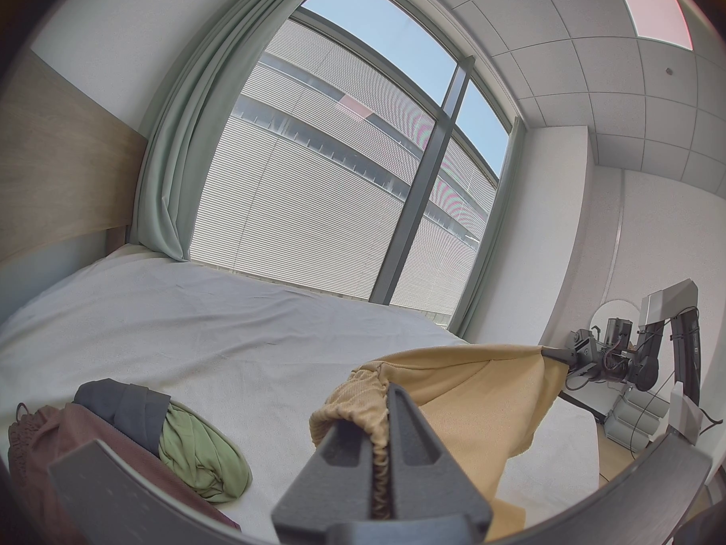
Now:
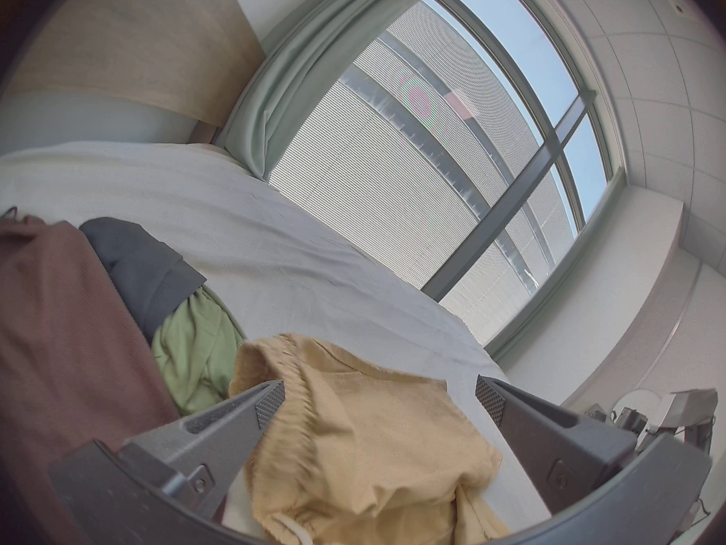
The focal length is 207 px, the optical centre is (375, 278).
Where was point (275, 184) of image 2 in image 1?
[198, 254]
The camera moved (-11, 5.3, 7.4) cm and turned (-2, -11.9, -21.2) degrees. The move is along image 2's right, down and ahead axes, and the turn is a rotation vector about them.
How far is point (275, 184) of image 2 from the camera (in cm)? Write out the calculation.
In image 1: (198, 254)
Lens distortion: too large to triangulate
Estimated depth ≈ 93.0 cm
